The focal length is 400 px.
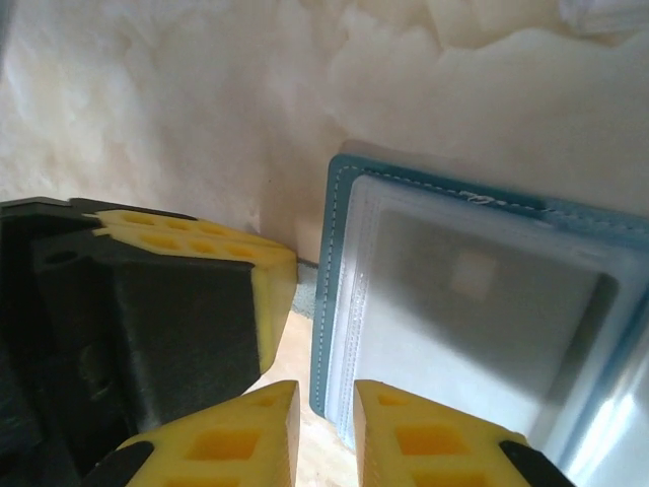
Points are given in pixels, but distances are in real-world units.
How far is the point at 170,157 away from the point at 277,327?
0.305 feet

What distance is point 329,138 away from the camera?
0.121 metres

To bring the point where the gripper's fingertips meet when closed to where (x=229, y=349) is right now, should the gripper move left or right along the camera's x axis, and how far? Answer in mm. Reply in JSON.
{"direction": "left", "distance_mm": 26}

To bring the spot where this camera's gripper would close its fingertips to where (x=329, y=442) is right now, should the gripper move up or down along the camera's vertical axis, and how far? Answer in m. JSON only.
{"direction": "down", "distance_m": 0.047}

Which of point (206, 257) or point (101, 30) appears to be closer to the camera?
point (206, 257)

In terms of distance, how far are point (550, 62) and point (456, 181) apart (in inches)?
1.25

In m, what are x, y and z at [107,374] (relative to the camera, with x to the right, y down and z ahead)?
(-0.052, 0.030, 0.094)

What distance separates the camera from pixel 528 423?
10.0 centimetres

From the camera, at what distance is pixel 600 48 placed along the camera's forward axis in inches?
3.07

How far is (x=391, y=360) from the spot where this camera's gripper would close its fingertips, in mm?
35

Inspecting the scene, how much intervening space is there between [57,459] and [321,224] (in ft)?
0.303

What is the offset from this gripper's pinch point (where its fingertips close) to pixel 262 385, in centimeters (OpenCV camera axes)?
(-2.9, 2.7, 8.9)

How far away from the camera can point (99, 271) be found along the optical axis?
85 mm

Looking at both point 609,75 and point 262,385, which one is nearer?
point 609,75

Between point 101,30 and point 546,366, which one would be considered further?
point 101,30

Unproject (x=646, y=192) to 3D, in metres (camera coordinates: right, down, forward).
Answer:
(0.066, -0.011, 0.081)

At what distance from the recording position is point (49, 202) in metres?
0.111

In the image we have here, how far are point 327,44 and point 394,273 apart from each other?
6.7 centimetres

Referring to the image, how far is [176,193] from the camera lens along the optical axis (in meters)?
0.174

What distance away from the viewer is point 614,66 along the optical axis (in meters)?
0.078

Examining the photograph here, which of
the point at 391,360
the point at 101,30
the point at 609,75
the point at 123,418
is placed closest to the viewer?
the point at 609,75

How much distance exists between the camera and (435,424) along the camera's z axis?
0.230ft

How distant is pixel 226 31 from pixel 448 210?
0.307 ft

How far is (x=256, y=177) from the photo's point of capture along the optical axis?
143mm

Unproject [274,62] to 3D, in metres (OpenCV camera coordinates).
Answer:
(-0.016, -0.058, 0.124)

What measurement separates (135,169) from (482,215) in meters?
0.159

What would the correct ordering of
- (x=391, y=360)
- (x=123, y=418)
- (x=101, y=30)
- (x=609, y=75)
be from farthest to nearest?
(x=101, y=30) → (x=391, y=360) → (x=123, y=418) → (x=609, y=75)
